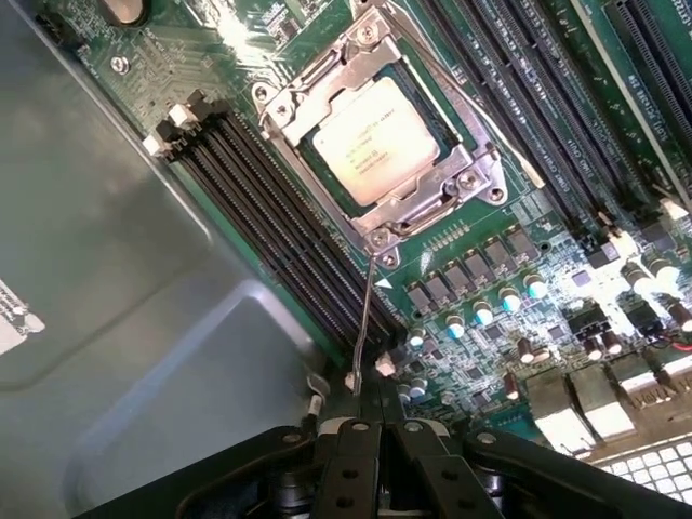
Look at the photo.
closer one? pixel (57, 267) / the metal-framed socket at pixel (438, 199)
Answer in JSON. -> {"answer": "pixel (57, 267)"}
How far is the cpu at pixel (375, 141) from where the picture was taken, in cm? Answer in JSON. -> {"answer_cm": 18}
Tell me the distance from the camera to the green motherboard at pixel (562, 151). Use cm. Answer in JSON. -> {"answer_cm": 17}
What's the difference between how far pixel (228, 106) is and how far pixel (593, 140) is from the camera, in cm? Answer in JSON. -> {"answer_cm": 3}
